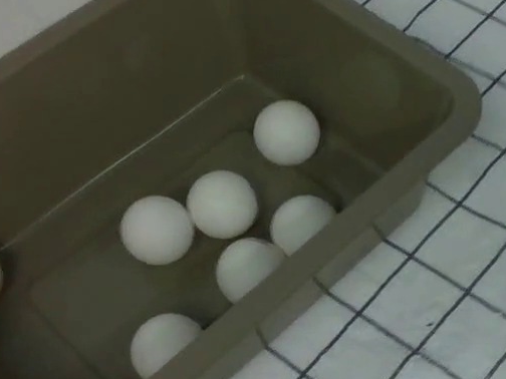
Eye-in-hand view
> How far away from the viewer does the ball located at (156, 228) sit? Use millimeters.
505 mm
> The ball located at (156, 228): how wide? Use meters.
0.041 m
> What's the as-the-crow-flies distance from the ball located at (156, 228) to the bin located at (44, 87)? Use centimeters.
9.8 cm
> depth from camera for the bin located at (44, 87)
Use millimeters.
502 mm
